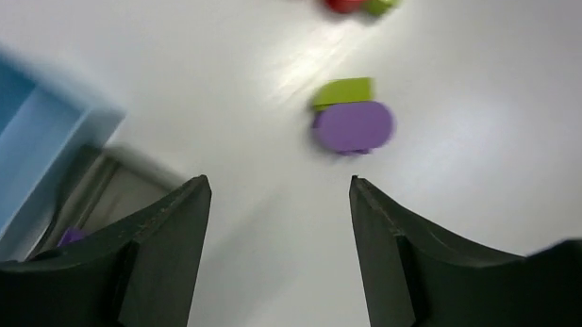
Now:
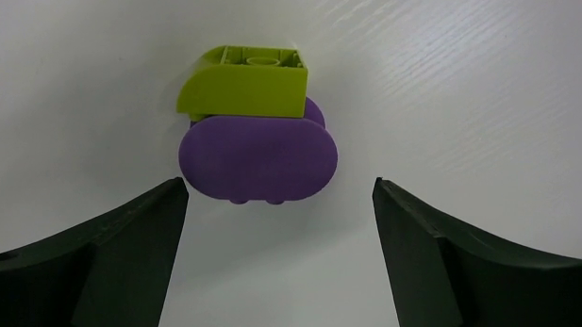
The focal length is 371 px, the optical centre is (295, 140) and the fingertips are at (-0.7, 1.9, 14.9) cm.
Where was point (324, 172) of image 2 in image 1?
[385, 130]
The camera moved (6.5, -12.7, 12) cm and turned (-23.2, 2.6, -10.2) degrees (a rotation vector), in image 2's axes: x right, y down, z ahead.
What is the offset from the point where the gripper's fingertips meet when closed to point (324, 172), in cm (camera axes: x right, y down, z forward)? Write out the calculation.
In image 1: (385, 130)
Lens distortion: small
Corrected for the turn = (385, 130) rotated by (23.2, -2.6, 10.2) degrees = (389, -12)
Disparity in y = -12 - 172 = -184 px
Pixels from centre = -12 - 140 = -152 px
Depth = (focal length * move down - pixels from centre * move ahead) / disparity = (371 * (-12.7) - (-152) * 12) / (-184) = (-4711.7 - (-1824)) / (-184) = -2887.7 / (-184) = 15.7 cm
Right of the camera = (x - centre x) * depth / focal length = (324 - 295) * 15.7 / 371 = 1.2 cm
Down from the camera = (y - centre y) * depth / focal length = (172 - 140) * 15.7 / 371 = 1.4 cm
From the fingertips = (right, down, depth) - fingertips = (1.2, 1.4, 15.7) - (-0.7, 1.9, 14.9) = (1.9, -0.5, 0.8) cm
If I closed now, would that point be between the fingertips? maybe
